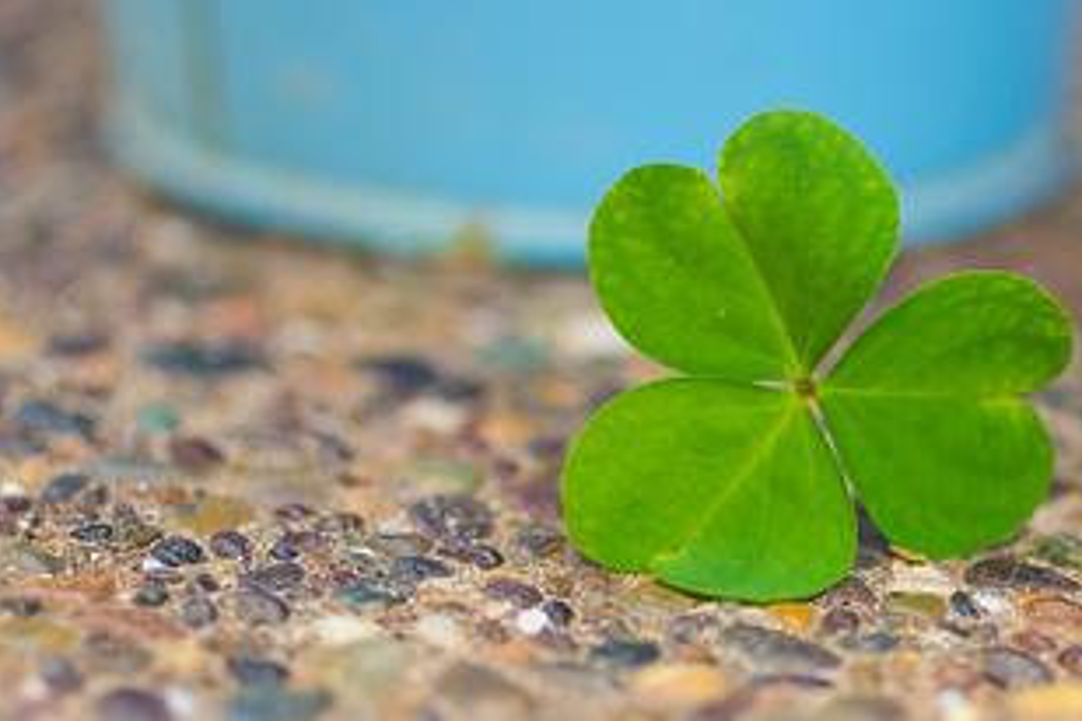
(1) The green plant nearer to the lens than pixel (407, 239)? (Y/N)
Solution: Y.
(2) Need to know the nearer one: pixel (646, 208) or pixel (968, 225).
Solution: It looks like pixel (646, 208) is nearer.
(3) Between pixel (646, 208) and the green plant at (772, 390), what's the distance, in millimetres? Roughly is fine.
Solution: It's about 15 mm.
